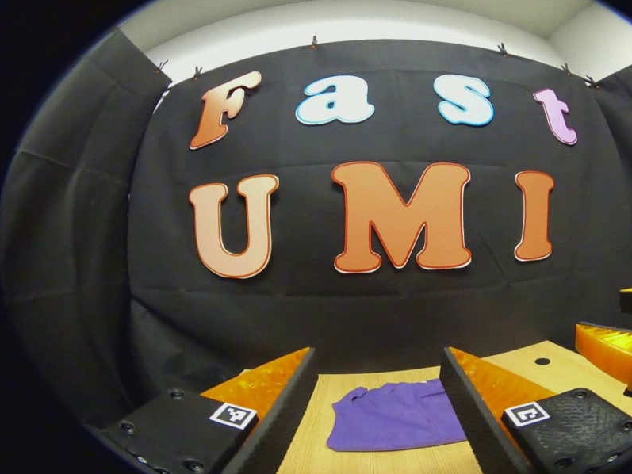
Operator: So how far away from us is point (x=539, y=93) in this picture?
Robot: 52.6 cm
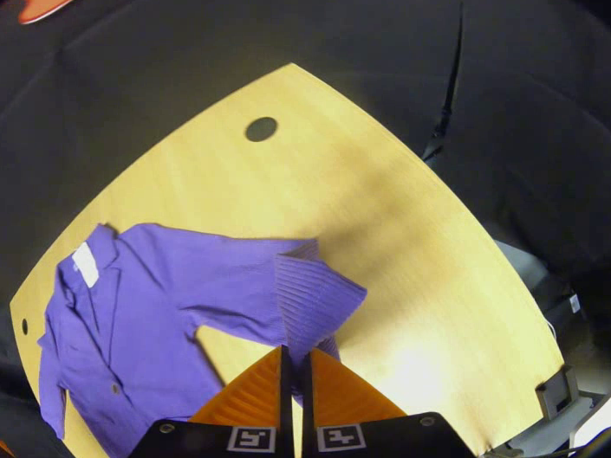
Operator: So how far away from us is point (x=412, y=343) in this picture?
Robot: 25.2 cm
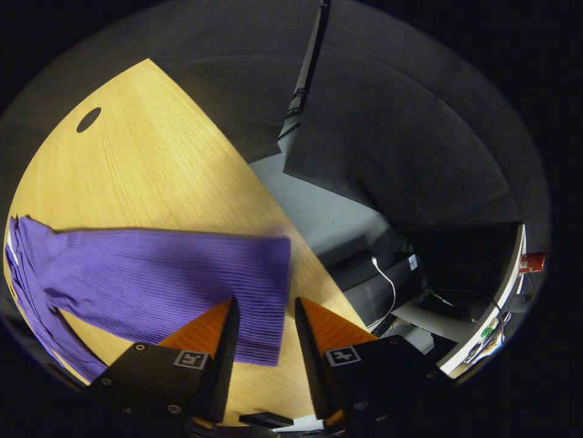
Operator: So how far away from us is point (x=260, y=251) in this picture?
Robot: 13.7 cm
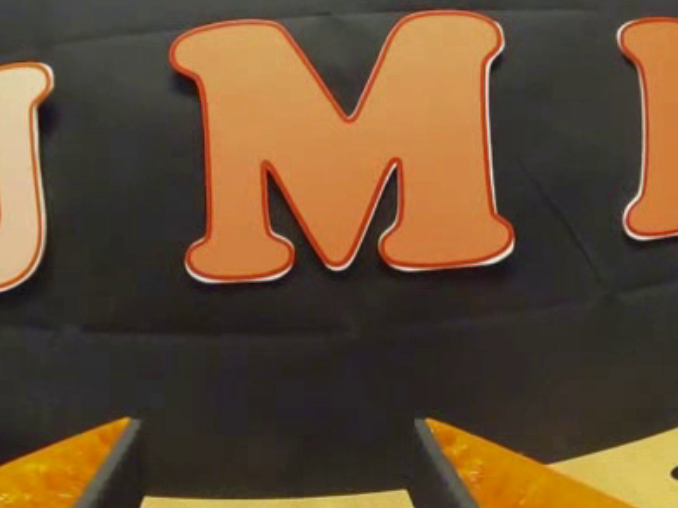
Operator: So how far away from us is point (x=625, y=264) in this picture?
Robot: 64.7 cm
